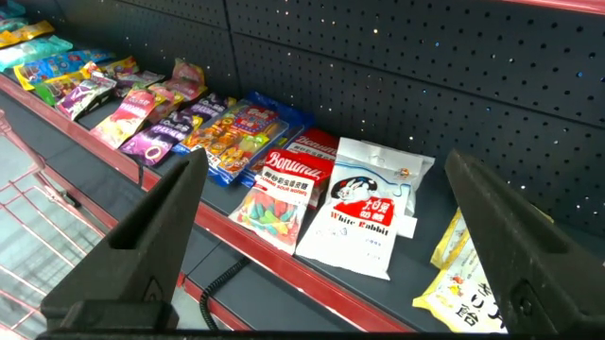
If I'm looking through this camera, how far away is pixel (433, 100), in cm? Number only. 51.1
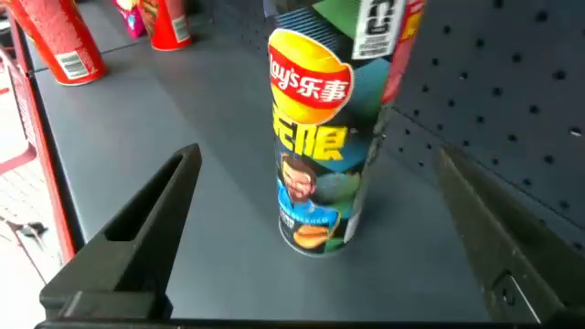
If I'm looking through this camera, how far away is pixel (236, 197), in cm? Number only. 28.5
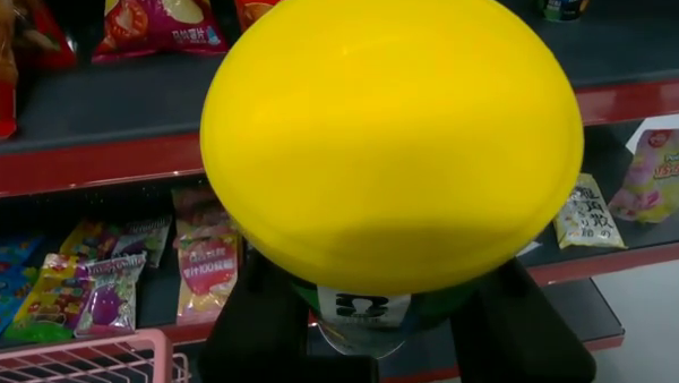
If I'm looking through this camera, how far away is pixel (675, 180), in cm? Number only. 70.9
